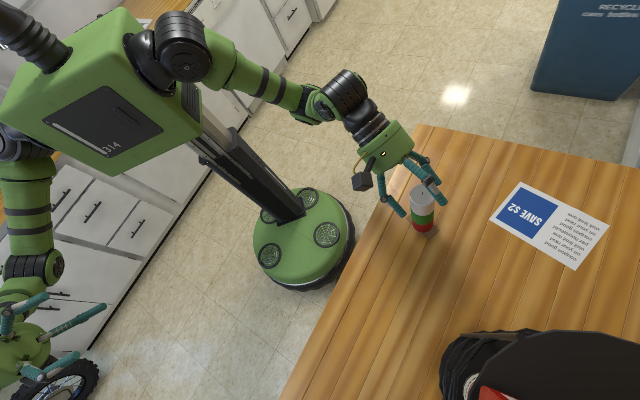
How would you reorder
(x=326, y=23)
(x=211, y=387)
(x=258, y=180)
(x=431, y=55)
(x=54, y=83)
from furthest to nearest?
(x=326, y=23) → (x=431, y=55) → (x=211, y=387) → (x=258, y=180) → (x=54, y=83)

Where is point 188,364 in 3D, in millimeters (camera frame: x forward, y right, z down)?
(1617, -761, 952)

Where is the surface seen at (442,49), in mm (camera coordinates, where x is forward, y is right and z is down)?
(1976, 867, -1065)

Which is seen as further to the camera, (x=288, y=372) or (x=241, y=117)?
(x=241, y=117)

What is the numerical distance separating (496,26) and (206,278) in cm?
258.3

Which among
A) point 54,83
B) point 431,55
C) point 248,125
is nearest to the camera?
point 54,83

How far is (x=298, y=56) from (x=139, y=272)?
6.988 ft

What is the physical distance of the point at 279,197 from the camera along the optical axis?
4.246ft

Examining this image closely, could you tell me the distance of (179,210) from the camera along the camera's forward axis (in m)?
2.026

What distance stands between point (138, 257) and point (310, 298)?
123.2cm

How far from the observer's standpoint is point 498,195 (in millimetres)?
599

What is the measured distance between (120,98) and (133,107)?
25 mm

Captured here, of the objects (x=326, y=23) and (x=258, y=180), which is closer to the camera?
(x=258, y=180)

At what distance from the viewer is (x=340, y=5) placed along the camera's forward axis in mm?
2579

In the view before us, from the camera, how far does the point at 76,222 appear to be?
1.506 metres

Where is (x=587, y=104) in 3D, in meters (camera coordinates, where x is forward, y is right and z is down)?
(1.499, 1.436, -0.513)

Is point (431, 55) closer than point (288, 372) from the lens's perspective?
No

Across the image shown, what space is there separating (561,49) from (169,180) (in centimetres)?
231.2

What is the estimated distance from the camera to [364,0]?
2.495 meters

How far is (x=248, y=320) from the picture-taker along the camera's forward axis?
1610mm

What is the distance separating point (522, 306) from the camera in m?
0.507

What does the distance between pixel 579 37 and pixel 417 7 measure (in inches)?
51.91

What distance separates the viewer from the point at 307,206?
1517mm
